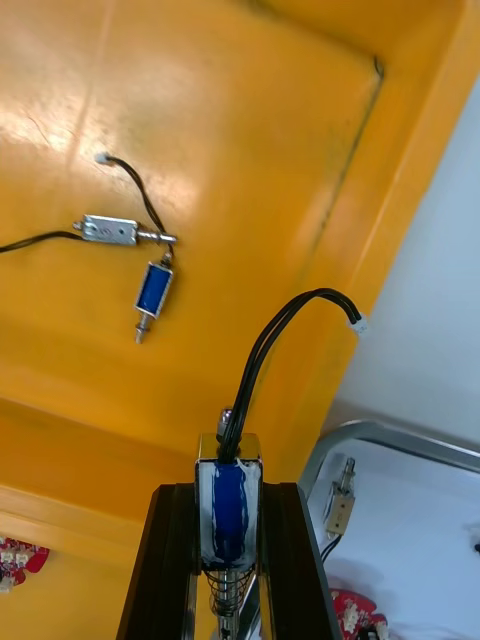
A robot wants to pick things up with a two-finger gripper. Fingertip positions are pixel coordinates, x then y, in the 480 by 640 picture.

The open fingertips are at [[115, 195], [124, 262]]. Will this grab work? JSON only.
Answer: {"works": true}

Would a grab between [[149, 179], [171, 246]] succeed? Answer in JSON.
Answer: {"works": false, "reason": "slips"}

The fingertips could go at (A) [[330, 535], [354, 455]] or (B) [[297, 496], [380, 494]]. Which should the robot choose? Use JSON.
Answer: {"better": "A", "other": "blocked"}

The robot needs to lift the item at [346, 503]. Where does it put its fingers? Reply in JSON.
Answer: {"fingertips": [[313, 487], [365, 501]]}

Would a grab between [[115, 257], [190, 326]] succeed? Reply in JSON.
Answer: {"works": true}

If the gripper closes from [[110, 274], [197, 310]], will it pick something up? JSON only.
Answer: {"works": true}

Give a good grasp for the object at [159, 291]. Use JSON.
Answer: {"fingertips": [[126, 275], [185, 299]]}

